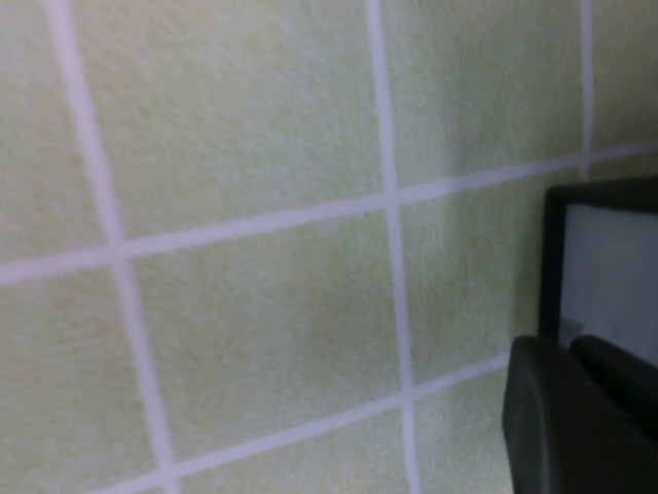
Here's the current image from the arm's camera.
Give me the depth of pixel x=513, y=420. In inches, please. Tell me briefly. Pixel x=513, y=420 sits 4.4 inches from the camera.
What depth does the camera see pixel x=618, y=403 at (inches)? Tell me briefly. Pixel x=618, y=403 sits 3.5 inches from the camera.
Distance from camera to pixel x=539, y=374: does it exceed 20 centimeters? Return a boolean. False
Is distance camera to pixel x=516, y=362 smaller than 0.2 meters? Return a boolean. True
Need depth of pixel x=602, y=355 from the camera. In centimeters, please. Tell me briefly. Pixel x=602, y=355 sits 10.3 centimeters from the camera.
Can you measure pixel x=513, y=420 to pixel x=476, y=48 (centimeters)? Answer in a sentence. In the real scene, pixel x=513, y=420 and pixel x=476, y=48 are separated by 8.9 centimeters, point to point.
